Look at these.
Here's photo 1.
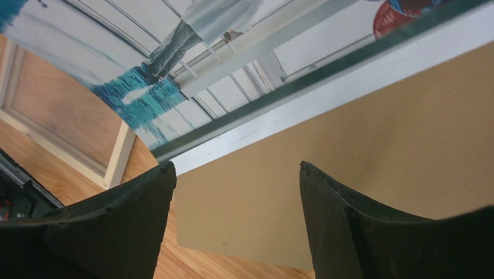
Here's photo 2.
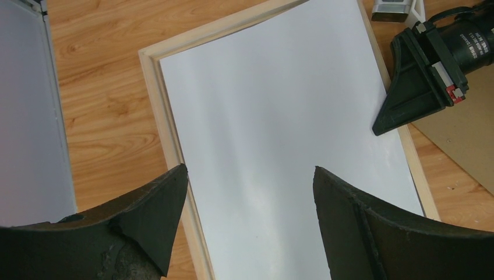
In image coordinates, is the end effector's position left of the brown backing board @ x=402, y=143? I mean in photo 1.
yes
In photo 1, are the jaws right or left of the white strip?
left
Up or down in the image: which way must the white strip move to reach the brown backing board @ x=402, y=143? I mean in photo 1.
down
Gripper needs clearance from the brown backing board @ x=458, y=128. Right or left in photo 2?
left
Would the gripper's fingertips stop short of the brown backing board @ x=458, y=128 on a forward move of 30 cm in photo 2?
no
